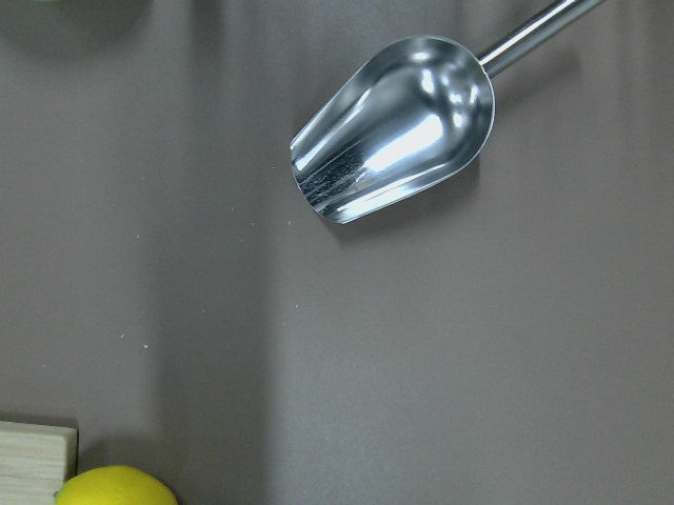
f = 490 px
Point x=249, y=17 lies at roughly thirty-seven centimetres from the camera.
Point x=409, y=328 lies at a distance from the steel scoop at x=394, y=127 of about fifteen centimetres.
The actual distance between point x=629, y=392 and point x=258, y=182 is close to thirty-two centimetres.
